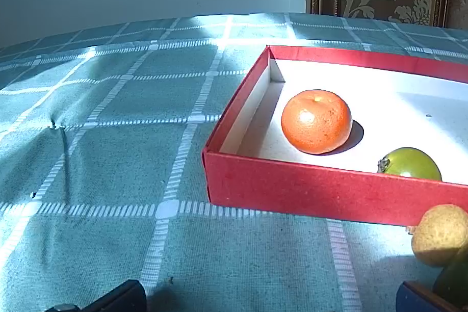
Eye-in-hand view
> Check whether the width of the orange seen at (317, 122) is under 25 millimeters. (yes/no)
no
